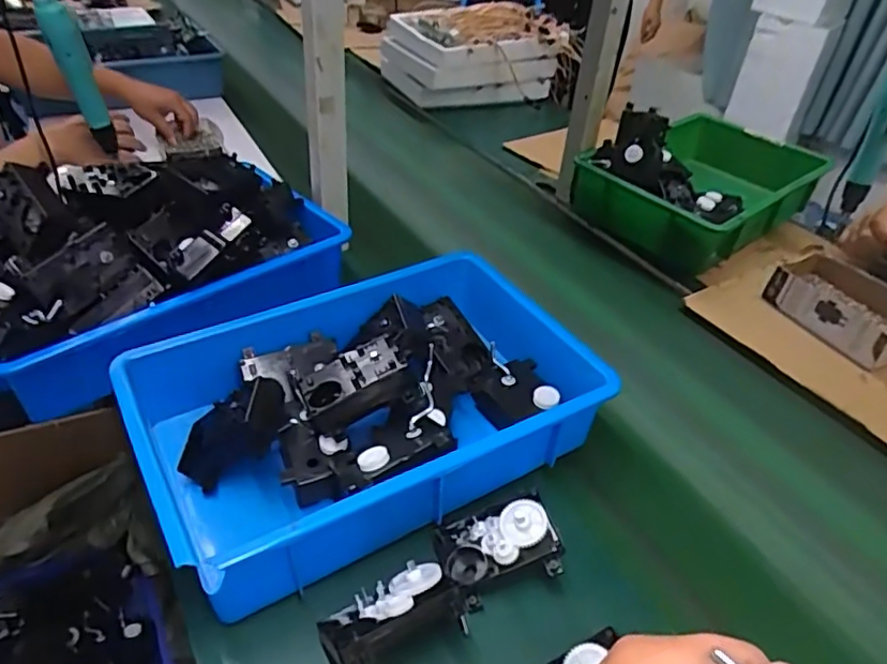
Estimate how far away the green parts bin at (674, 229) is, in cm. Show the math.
Edges: (578, 155), (778, 225)
Actual size ~ 35.6 cm
Size in the image = sqrt((778 - 578)**2 + (225 - 155)**2) = 212 px
Focal length ~ 630 px
Depth = focal length * actual size / size in the image = 630 * 35.6 / 212 = 105.8 cm
